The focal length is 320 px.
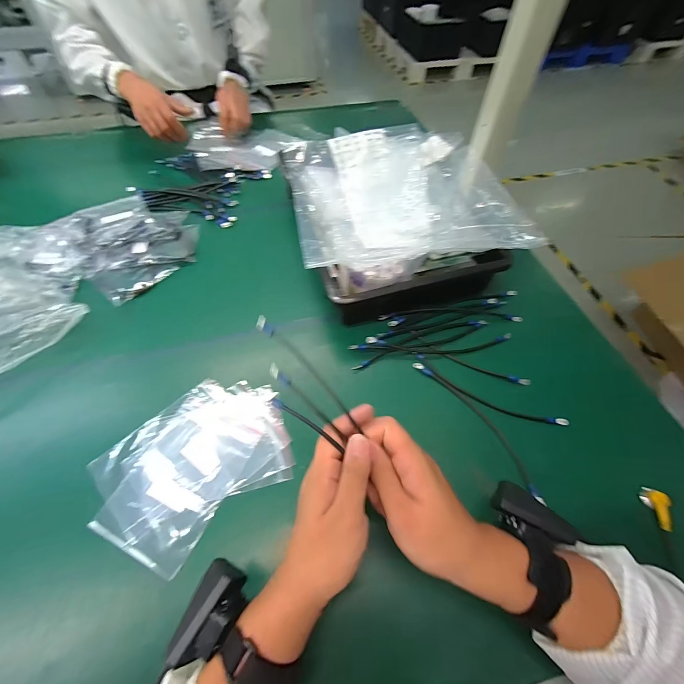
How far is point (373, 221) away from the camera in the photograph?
21.32 inches

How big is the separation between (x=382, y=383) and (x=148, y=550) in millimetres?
345

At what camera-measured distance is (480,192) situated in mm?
526

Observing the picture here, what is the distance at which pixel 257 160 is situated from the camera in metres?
0.781

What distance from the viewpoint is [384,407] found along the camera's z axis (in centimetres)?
47.5

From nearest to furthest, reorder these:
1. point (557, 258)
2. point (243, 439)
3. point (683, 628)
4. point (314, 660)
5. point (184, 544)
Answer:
point (683, 628), point (314, 660), point (184, 544), point (243, 439), point (557, 258)

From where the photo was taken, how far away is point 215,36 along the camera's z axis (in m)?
0.782

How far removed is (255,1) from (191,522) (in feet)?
3.836

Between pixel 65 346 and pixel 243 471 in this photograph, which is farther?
pixel 65 346

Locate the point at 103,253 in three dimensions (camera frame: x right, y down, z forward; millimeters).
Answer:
(-425, -157, 575)

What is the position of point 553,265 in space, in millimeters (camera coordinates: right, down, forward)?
(1061, -383, 1618)

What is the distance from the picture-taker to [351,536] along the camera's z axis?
260mm

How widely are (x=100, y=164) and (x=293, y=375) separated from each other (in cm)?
99.9

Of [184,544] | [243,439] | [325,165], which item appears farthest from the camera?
[325,165]

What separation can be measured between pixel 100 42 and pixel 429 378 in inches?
41.22

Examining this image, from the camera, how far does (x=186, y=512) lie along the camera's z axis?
0.373 meters

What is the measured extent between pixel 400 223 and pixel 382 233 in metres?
0.032

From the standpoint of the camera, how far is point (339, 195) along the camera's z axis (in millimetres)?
588

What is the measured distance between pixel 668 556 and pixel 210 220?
0.849 m

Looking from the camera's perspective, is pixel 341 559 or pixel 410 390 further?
pixel 410 390

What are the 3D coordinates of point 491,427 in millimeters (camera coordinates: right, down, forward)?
(197, 112, 426)

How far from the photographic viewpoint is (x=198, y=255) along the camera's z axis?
616 millimetres

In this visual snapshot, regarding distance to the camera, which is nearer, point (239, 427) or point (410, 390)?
point (239, 427)
